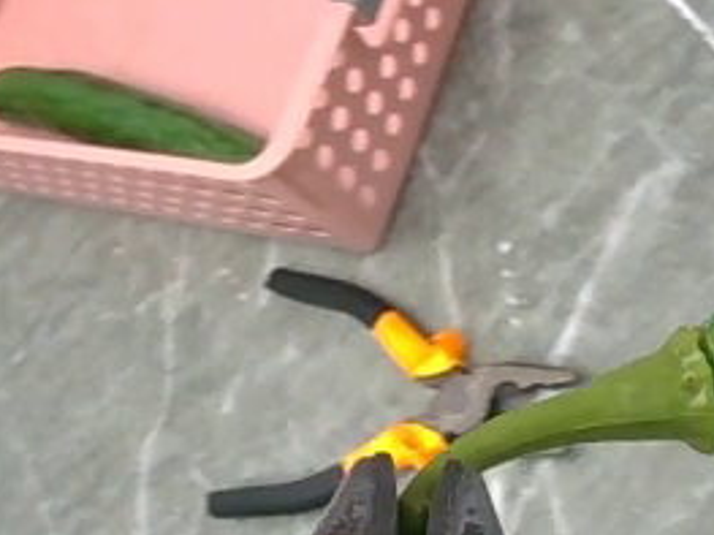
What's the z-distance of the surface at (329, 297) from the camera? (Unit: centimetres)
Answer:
~43.7 centimetres.
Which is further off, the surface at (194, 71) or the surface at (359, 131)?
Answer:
The surface at (194, 71).
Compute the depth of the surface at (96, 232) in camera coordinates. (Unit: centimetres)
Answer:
~52.6 centimetres.
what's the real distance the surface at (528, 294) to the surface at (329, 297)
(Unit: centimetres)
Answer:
~7.6 centimetres.
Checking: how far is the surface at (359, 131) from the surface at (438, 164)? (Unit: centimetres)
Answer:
~4.2 centimetres.
